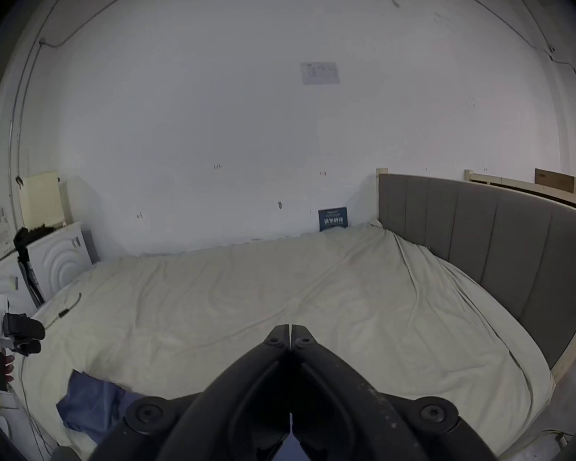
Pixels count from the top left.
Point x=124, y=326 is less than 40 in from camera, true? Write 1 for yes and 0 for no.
1
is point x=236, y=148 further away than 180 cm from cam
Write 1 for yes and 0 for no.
0
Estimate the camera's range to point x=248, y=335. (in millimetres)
452 mm
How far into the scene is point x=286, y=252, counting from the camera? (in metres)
0.931 m
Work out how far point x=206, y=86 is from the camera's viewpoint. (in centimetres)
98.9 cm
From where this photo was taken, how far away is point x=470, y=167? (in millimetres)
1141 mm
